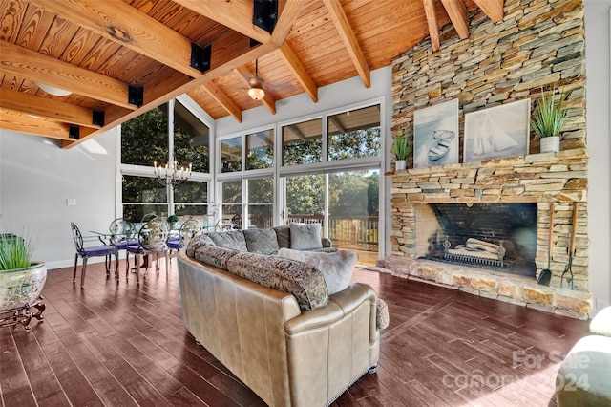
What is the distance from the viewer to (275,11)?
6.38 feet

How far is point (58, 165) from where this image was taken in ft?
17.8

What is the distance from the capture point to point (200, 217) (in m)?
7.71

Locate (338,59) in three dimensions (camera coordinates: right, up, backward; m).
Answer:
(0.62, 2.72, -5.32)

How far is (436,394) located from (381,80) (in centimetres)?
495

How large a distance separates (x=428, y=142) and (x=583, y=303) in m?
2.70

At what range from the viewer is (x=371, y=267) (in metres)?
5.29

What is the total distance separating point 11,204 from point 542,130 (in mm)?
8144

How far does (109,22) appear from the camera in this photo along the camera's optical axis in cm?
189

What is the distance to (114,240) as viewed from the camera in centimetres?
495

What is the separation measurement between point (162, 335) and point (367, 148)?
4.46 metres

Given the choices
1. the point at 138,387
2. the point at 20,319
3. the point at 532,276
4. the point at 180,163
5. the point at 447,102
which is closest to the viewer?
the point at 138,387

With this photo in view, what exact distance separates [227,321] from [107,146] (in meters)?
5.97

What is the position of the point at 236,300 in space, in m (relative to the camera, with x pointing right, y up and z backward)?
(-0.43, -0.60, -1.75)

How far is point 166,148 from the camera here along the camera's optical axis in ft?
23.6

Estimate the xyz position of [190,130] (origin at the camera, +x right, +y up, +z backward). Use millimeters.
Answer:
(-3197, 2030, -7816)

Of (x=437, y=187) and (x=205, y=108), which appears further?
(x=205, y=108)

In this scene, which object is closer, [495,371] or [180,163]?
[495,371]

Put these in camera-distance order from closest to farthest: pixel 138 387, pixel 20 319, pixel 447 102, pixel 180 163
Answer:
pixel 138 387
pixel 20 319
pixel 447 102
pixel 180 163

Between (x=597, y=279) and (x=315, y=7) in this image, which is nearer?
(x=597, y=279)

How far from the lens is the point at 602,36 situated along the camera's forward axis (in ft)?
10.2

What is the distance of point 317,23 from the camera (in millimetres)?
4598

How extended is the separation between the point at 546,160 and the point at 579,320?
1783 mm
